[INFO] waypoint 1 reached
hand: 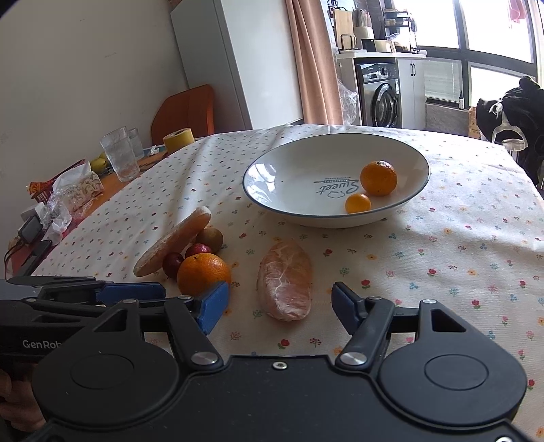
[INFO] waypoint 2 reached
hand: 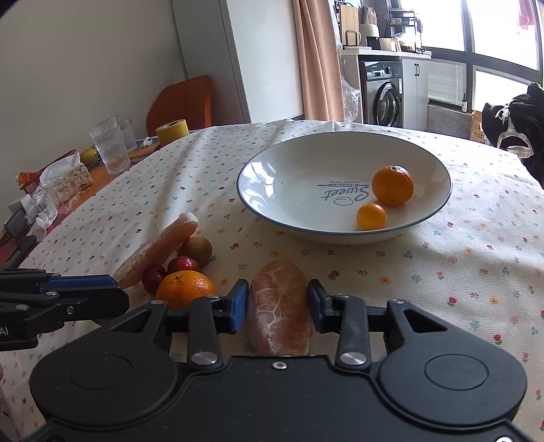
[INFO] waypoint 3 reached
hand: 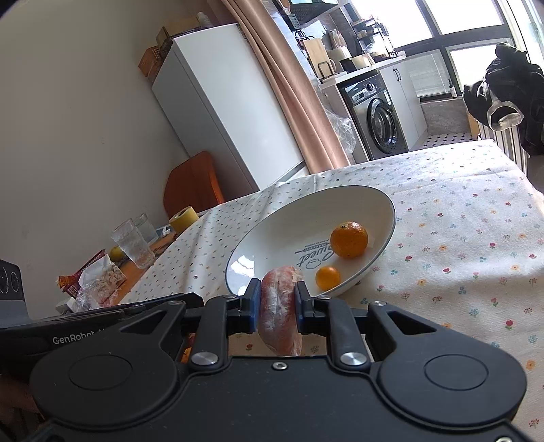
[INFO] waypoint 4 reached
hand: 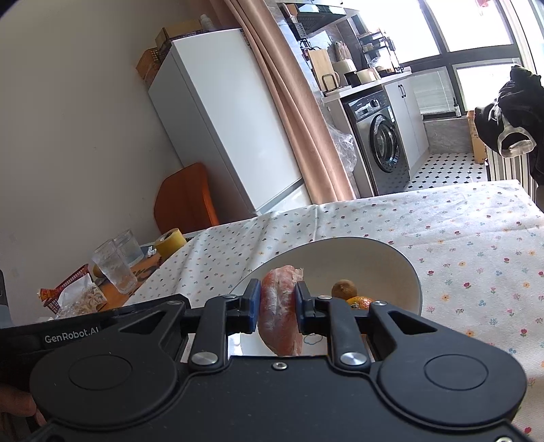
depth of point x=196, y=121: 40.2 inches
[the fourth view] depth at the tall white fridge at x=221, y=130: 38.4 inches
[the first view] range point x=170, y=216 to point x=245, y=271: 6.6 inches
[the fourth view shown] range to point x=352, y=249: 10.8 inches
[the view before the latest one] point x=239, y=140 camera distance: 42.5 inches
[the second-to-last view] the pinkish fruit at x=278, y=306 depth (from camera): 4.5 inches
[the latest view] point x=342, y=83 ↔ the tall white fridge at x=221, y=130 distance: 52.8 inches
